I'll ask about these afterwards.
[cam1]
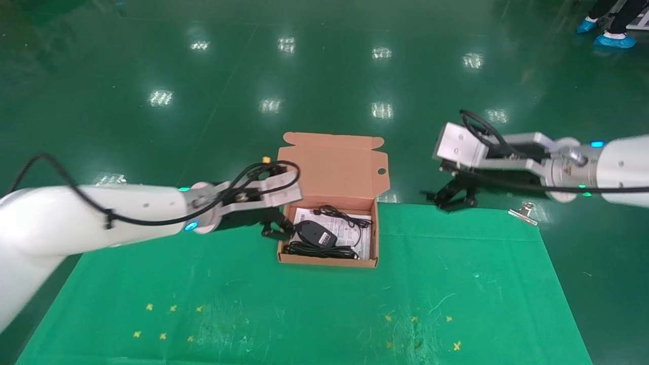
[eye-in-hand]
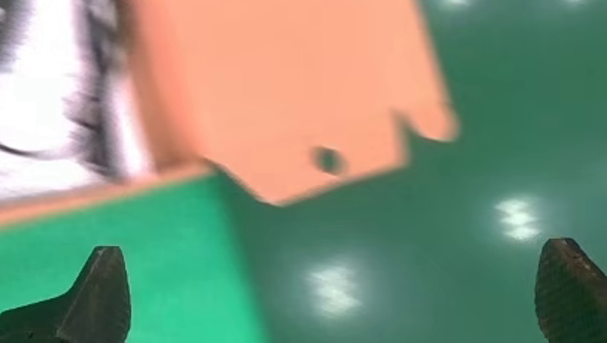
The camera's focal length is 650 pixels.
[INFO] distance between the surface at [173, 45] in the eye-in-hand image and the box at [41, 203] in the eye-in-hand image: 15cm
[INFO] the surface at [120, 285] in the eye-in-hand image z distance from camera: 14cm
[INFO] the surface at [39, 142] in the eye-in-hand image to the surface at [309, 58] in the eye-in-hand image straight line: 22cm
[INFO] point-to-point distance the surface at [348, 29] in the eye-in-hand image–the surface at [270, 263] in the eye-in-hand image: 21cm
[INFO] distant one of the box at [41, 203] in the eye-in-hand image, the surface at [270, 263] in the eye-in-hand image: The surface at [270, 263] in the eye-in-hand image
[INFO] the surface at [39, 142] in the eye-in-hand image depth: 45cm
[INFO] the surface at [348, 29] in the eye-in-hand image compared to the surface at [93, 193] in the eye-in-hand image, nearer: The surface at [93, 193] in the eye-in-hand image
